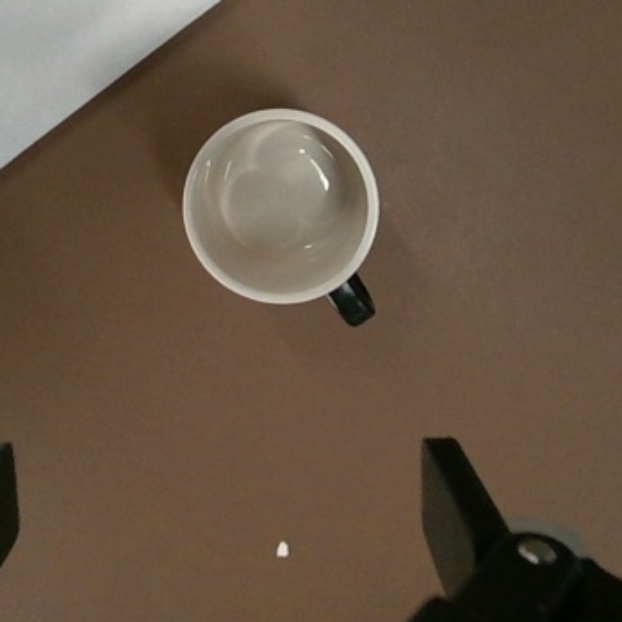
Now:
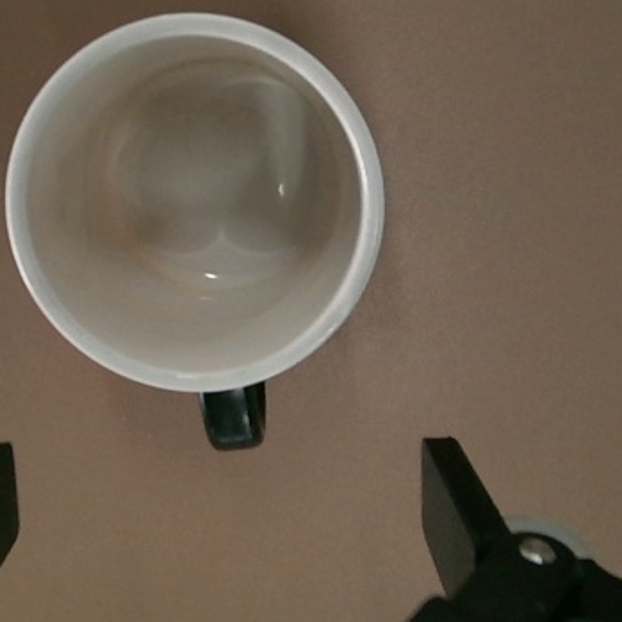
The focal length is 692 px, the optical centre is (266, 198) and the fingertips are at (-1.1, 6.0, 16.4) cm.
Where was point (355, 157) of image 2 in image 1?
[345, 149]
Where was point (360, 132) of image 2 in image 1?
[341, 135]
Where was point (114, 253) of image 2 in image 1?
[251, 257]
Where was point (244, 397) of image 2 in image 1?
[352, 291]
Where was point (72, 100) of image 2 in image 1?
[196, 192]
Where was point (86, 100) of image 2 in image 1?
[201, 187]
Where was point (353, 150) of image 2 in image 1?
[343, 146]
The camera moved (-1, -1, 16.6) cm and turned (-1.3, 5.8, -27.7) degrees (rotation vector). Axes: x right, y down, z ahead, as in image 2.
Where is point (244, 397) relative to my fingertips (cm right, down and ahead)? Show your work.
In image 1: (352, 291)
Lens distortion: small
Corrected for the turn = (352, 291) rotated by (1.3, -5.8, 27.7) degrees = (235, 288)
Parallax in y = 288 - 397 = -109 px
Pixels from centre = 288 - 198 = 90 px
Depth = (focal length * move down - pixels from centre * move ahead) / parallax = (692 * (-1) - 90 * 16.6) / (-109) = (-692 - 1494) / (-109) = -2186 / (-109) = 20.1 cm
Right of the camera = (x - centre x) * depth / focal length = (244 - 266) * 20.1 / 692 = -0.6 cm
Down from the camera = (y - centre y) * depth / focal length = (397 - 198) * 20.1 / 692 = 5.8 cm
Offset = (right, down, depth) - fingertips = (-0.6, 5.8, 20.1) - (-1.1, 6.0, 16.4) = (0.5, -0.2, 3.7) cm
Is that point where the fingertips would close? no
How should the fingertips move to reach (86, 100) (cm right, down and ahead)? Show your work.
In image 1: (201, 187)
Lens distortion: small
Corrected for the turn = (201, 187) rotated by (1.3, -5.8, 27.7) degrees = (149, 125)
Parallax in x = 149 - 86 = 63 px
Pixels from centre = 149 - 266 = -117 px
Depth = (focal length * move right - pixels from centre * move ahead) / parallax = (692 * (-1) - (-117) * 16.6) / 63 = (-692 - (-1942.2)) / 63 = 1250.2 / 63 = 19.8 cm
Right of the camera = (x - centre x) * depth / focal length = (86 - 266) * 19.8 / 692 = -5.2 cm
Down from the camera = (y - centre y) * depth / focal length = (100 - 198) * 19.8 / 692 = -2.8 cm
Offset = (right, down, depth) - fingertips = (-5.2, -2.8, 19.8) - (-1.1, 6.0, 16.4) = (-4.1, -8.8, 3.4) cm
Is that point where the fingertips would close? no
